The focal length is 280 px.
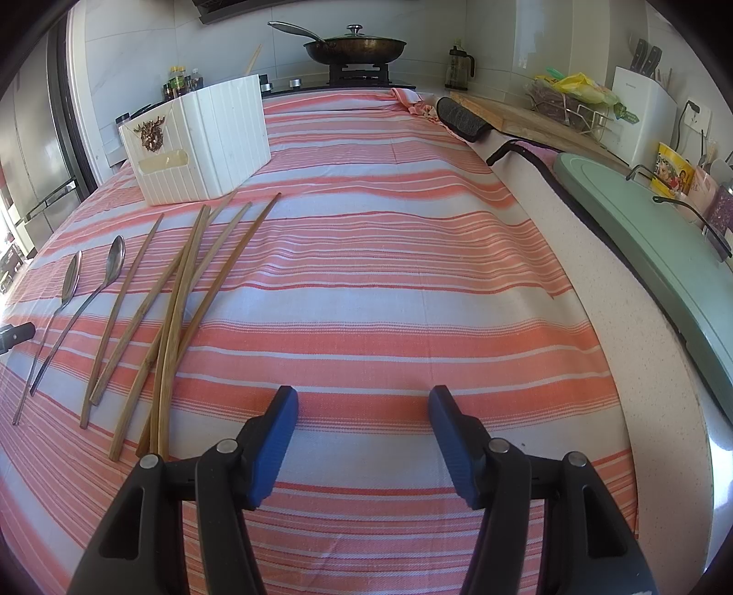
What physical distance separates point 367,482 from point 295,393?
1.87 inches

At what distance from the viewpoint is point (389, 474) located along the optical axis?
99 millimetres

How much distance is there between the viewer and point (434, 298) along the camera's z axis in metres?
0.155

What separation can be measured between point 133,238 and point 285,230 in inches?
7.48

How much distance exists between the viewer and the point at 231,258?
18.4 cm

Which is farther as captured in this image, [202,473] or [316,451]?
[316,451]

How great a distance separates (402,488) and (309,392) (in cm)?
5.9

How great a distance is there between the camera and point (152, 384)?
4.80 inches

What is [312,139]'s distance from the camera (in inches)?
13.96

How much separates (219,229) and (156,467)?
204 mm

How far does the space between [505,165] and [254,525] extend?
1.070 ft

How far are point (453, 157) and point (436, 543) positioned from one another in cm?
36.4

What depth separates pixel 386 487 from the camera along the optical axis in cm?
9.5

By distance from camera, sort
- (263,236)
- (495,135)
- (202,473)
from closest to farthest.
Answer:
1. (202,473)
2. (263,236)
3. (495,135)

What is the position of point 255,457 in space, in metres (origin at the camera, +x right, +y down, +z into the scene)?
(-0.031, 0.041, 0.070)

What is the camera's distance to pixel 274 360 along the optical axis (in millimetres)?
134

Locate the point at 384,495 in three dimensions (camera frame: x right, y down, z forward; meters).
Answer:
(0.009, 0.070, 0.093)

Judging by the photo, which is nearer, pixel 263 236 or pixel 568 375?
pixel 568 375

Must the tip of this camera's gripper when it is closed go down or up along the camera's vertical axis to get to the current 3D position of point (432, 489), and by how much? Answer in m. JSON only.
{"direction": "down", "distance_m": 0.032}

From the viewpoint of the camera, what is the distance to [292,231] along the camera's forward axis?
0.201 meters

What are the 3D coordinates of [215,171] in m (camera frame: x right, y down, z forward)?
(-0.149, -0.147, 0.230)

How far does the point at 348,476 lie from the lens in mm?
99

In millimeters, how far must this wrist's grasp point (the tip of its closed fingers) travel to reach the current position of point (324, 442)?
31

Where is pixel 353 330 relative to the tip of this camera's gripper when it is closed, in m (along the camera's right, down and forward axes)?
(-0.005, -0.029, 0.014)

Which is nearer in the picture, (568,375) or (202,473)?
(202,473)

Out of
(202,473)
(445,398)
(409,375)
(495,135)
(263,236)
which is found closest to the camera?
(202,473)

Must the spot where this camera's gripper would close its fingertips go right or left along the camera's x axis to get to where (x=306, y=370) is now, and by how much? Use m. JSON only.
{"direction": "left", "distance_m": 0.027}
